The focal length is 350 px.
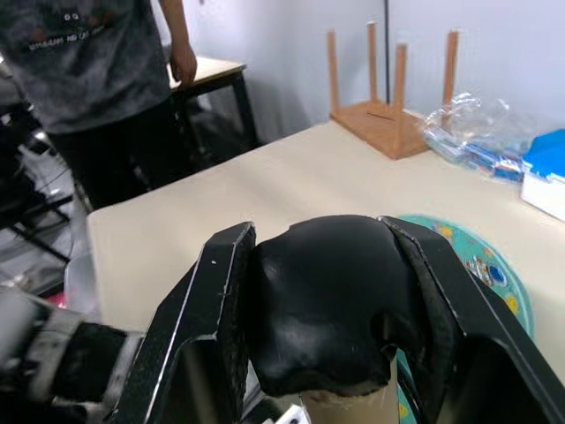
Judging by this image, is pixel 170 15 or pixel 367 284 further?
pixel 170 15

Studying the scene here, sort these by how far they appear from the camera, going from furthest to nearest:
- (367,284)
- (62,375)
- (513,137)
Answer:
(513,137) > (62,375) > (367,284)

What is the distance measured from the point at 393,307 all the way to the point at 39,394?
12.19 inches

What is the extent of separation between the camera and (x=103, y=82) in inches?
33.29

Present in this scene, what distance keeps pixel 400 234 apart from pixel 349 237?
0.52 inches

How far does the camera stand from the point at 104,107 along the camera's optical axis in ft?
2.872

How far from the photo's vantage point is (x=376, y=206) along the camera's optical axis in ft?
1.866

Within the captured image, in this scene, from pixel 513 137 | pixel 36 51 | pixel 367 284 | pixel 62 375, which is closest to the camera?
pixel 367 284

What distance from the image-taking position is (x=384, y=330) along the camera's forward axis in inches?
2.62

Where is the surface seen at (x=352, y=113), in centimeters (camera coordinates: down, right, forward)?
(-24.4, 17.6, 88.3)

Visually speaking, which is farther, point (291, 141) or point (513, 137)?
point (291, 141)

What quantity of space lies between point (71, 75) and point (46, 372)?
30.83 inches

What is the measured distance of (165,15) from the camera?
873 millimetres

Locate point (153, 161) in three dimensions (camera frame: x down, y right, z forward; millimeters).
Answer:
(-140, -383, 1008)

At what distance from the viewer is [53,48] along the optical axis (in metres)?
0.773

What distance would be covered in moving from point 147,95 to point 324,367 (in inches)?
39.01

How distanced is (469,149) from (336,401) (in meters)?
0.640

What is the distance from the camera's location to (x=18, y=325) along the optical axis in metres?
0.263

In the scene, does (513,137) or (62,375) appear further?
(513,137)

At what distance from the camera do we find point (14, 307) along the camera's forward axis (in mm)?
268

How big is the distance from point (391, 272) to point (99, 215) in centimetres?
78.8

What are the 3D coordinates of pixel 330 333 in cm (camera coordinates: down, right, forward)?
(2.3, 0.9, 6.5)

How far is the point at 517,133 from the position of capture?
59.0cm
